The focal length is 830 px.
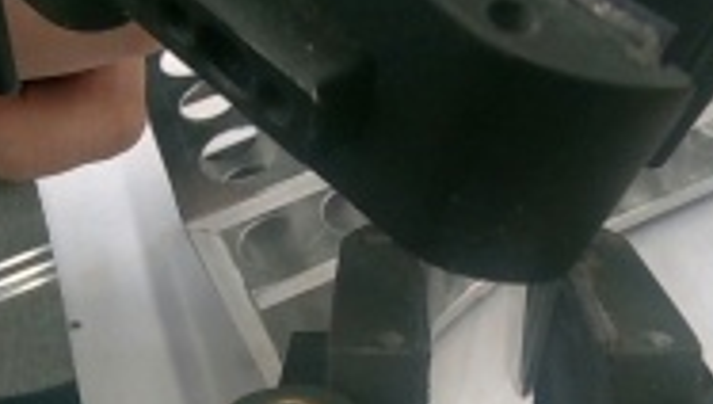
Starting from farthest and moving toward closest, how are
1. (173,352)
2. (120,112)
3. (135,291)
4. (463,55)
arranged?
1. (135,291)
2. (173,352)
3. (120,112)
4. (463,55)

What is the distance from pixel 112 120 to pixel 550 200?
9.6 cm

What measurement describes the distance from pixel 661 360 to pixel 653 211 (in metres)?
0.185

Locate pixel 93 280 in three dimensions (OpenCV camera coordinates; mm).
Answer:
(-89, 27, 287)

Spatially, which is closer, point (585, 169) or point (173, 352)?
point (585, 169)

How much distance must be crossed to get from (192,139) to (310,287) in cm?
4.7

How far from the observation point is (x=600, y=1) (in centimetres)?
7.7

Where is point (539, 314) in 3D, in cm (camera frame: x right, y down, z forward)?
(2.0, 1.2, 9.0)

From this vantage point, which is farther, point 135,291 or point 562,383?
point 135,291

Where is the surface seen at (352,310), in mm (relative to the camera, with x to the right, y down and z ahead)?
(0, 11, 86)

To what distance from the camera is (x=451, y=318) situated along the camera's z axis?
89 millimetres

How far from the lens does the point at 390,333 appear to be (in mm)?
81

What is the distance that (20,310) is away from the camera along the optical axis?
1.223 meters

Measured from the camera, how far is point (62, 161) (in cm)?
14.8

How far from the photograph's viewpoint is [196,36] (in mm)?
80

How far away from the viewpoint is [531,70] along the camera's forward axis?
68 millimetres

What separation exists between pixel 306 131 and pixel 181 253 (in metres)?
0.219

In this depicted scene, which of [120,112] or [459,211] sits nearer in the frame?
[459,211]

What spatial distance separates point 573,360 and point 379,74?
0.116 ft

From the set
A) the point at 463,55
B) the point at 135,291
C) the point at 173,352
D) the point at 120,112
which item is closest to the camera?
the point at 463,55

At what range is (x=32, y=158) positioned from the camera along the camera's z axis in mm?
144

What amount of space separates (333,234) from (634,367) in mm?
149

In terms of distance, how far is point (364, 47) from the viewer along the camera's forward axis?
0.249 ft
